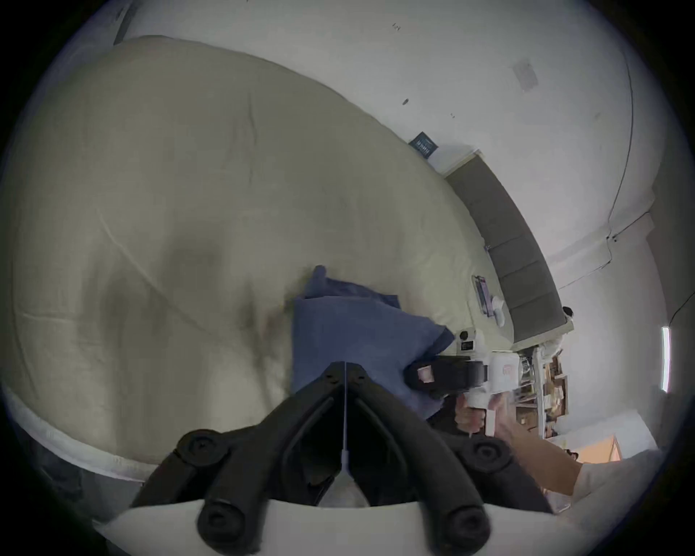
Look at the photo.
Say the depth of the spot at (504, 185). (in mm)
1347 millimetres.
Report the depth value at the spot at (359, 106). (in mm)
810 millimetres.
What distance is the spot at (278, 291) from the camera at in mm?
183 millimetres.
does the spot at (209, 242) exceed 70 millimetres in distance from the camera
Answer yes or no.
Yes.
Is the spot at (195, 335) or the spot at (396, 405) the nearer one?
The spot at (396, 405).
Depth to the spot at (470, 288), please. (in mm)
574 millimetres.
